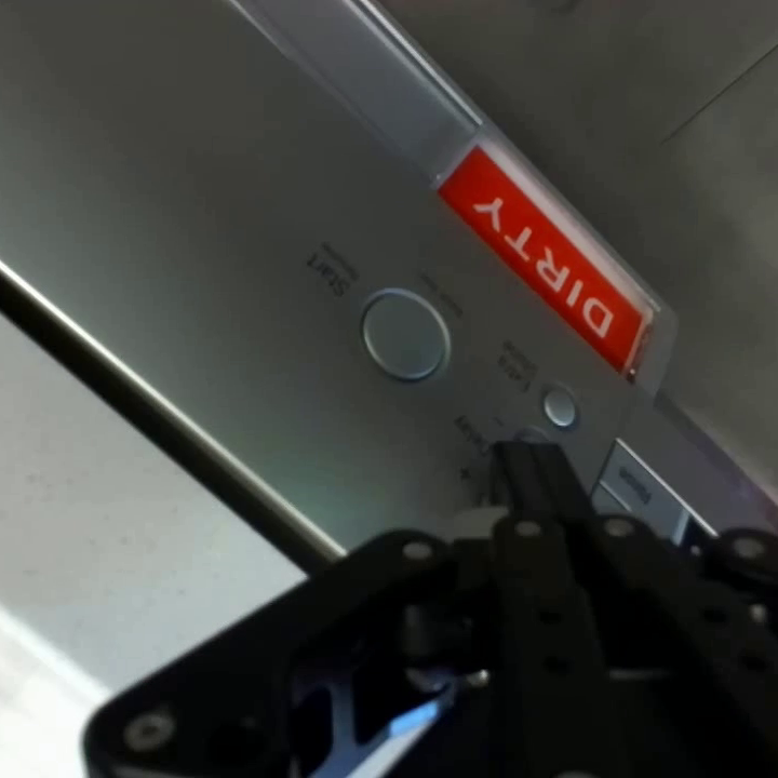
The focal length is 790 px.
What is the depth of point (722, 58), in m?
0.774
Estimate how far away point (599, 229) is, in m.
0.887
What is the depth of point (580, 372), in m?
0.203
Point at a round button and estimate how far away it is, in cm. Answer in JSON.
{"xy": [401, 325], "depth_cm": 17.9}
